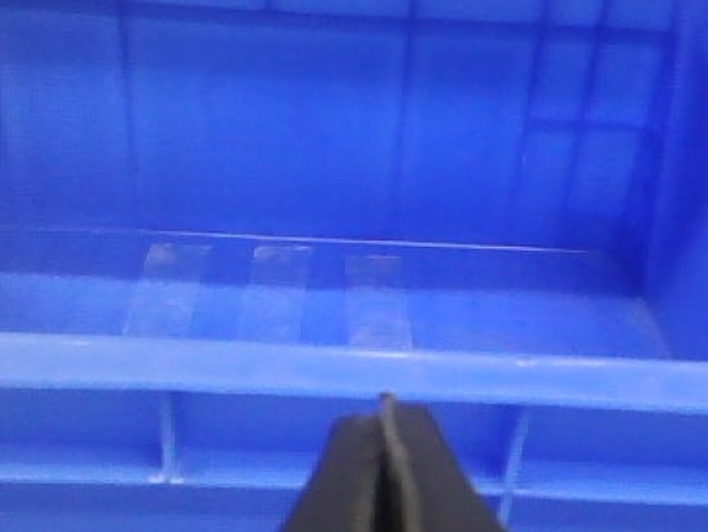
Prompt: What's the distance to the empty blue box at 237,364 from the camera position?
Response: Its depth is about 180 millimeters.

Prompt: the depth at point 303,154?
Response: 492 millimeters or so.

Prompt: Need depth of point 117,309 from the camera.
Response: About 462 millimeters.

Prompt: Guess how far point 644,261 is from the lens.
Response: It's 493 millimeters away.

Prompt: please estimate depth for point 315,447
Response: About 196 millimeters from the camera.

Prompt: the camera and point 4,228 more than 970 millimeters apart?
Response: No

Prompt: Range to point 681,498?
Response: 198 millimeters.

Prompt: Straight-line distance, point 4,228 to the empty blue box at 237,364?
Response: I'd say 371 millimeters.

